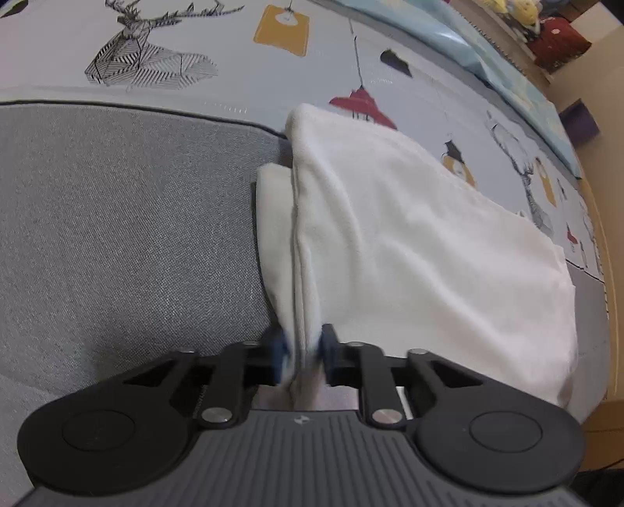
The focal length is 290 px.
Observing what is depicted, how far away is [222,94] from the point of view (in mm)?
197

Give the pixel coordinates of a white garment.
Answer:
[410,241]

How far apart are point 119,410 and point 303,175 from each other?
0.512 feet

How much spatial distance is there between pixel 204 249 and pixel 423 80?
0.392 metres

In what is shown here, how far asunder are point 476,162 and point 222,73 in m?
0.326

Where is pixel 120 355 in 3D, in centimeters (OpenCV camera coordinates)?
(-9.8, 5.0, 12.7)

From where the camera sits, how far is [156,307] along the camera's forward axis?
14.2 cm

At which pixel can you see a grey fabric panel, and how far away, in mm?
(117, 234), 143 mm

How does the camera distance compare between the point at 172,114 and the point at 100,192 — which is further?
the point at 172,114

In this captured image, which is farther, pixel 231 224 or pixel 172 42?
pixel 172 42

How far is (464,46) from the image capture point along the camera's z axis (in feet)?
1.388

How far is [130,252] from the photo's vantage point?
0.144m

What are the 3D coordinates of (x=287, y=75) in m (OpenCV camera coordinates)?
(-0.015, -0.173, 0.230)

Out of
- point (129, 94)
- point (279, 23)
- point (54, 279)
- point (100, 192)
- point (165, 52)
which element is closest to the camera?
point (54, 279)

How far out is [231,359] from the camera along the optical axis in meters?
0.087

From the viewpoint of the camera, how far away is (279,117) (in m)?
0.210

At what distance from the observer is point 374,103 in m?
0.267

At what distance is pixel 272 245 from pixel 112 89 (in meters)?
0.182

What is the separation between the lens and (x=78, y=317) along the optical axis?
122 mm
